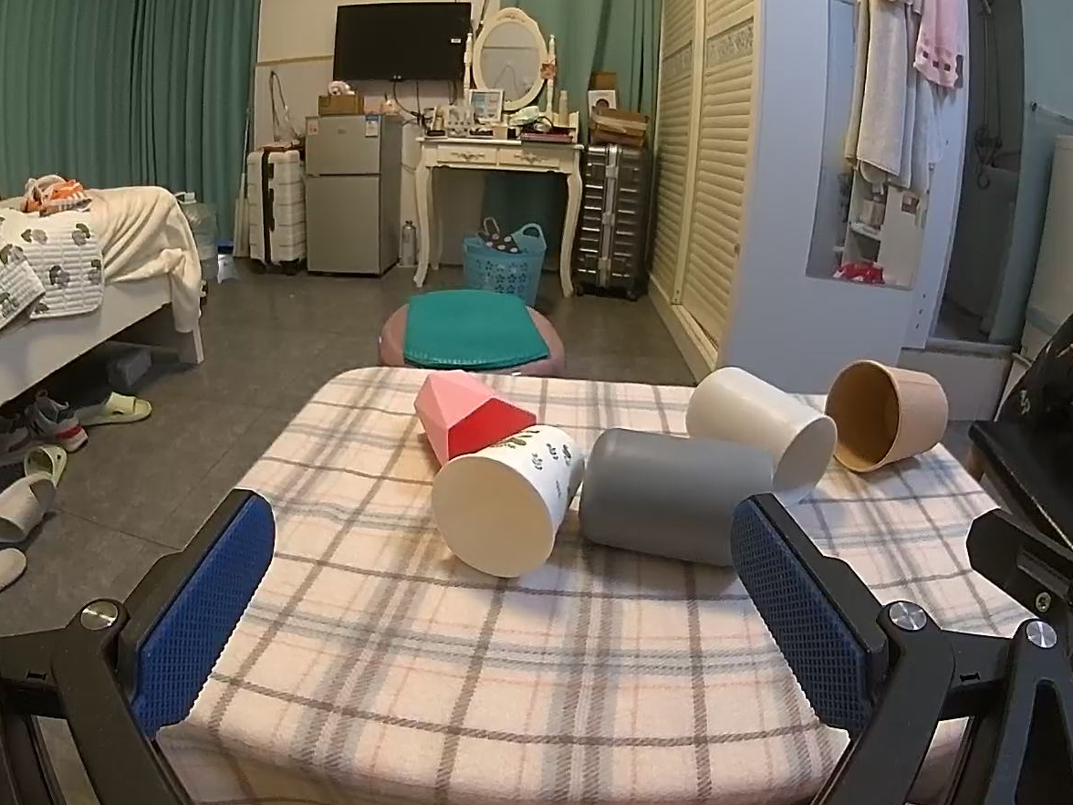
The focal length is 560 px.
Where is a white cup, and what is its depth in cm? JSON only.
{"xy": [498, 501], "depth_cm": 27.4}
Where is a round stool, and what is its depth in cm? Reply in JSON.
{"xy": [391, 336], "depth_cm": 74.7}
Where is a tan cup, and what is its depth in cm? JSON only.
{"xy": [888, 414], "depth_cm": 40.5}
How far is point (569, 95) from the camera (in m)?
2.608
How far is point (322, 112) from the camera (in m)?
2.491
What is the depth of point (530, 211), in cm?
268.1
